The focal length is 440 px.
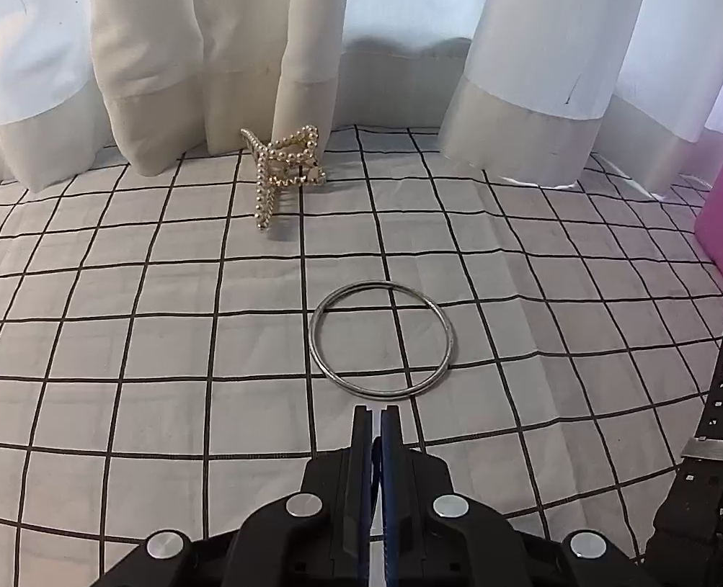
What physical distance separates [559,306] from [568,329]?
1.7cm

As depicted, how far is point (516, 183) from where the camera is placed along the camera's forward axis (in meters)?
0.320

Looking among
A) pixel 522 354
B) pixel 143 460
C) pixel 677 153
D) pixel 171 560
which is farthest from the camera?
pixel 677 153

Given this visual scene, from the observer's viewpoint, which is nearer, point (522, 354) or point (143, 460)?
point (143, 460)

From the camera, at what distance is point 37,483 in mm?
145

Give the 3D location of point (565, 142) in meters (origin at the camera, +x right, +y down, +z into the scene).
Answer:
(0.149, -0.113, 0.287)

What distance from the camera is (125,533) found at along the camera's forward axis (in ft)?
0.462

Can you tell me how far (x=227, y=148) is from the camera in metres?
0.312

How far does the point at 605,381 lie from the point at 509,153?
17.8 centimetres

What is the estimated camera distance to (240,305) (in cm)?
22.3

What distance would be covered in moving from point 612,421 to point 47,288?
1.064 ft

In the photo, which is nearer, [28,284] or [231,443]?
[231,443]

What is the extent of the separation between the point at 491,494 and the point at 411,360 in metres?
0.074

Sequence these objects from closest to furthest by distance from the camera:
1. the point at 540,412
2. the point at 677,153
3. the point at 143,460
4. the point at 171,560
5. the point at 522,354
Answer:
1. the point at 171,560
2. the point at 143,460
3. the point at 540,412
4. the point at 522,354
5. the point at 677,153

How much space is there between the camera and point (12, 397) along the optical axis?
0.170 metres

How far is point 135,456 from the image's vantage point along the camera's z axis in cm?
16.4

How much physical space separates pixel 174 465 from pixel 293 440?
5.3 centimetres

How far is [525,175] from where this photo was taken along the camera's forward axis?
31.4cm

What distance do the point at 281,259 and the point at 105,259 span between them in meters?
0.110

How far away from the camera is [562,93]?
25.4 centimetres

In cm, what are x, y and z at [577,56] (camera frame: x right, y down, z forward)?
(13.8, -15.6, 23.2)

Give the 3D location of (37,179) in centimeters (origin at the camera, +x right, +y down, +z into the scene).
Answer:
(-25.5, -9.1, 27.1)

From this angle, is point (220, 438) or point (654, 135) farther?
point (654, 135)
